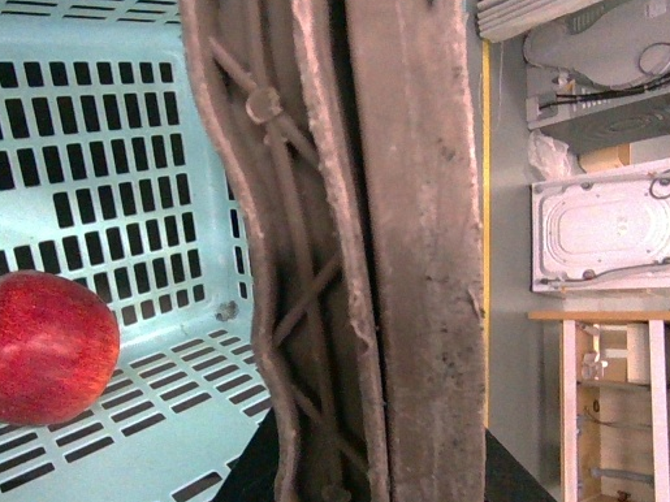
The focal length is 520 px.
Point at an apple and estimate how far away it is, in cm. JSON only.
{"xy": [35, 350], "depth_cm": 23.6}
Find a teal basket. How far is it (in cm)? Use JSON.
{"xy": [53, 148], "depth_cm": 29.5}
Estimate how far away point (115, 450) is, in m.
0.261
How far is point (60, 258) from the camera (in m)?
0.301
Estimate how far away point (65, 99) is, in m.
0.296
